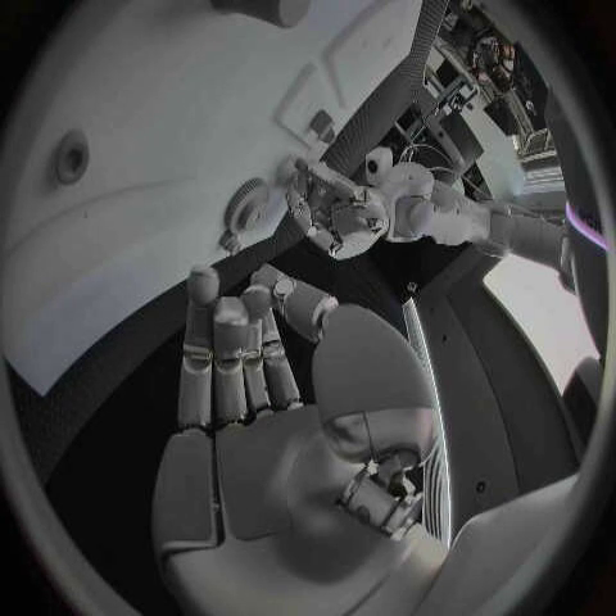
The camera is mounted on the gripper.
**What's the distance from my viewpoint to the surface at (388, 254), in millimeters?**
It's roughly 2400 millimeters from the lens.

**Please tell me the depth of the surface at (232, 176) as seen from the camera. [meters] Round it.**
It's 0.13 meters away.

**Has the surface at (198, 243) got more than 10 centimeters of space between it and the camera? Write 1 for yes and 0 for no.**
1

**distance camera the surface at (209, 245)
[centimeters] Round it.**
Looks like 18 centimeters.

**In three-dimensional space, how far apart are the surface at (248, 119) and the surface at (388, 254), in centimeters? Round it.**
Approximately 272 centimeters.

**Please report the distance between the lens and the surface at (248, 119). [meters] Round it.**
Depth: 0.10 meters.

